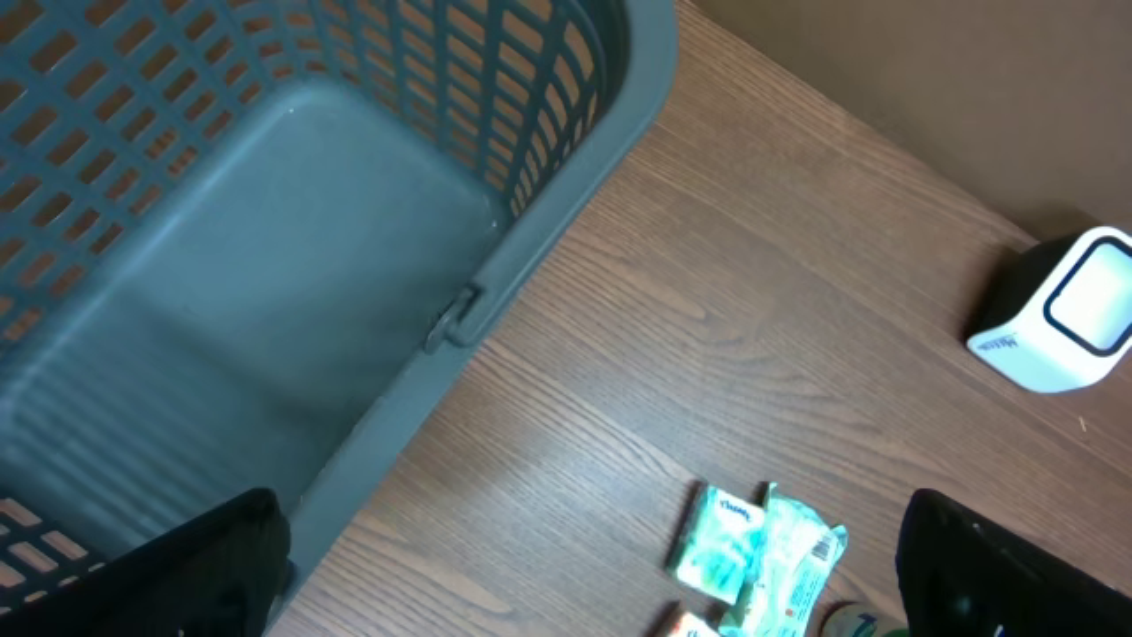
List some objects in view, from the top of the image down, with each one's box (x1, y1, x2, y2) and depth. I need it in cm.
1. gray plastic basket: [0, 0, 676, 612]; 43.9 cm
2. teal plastic packet: [718, 483, 847, 637]; 44.5 cm
3. teal plastic packet: [669, 485, 764, 605]; 43.3 cm

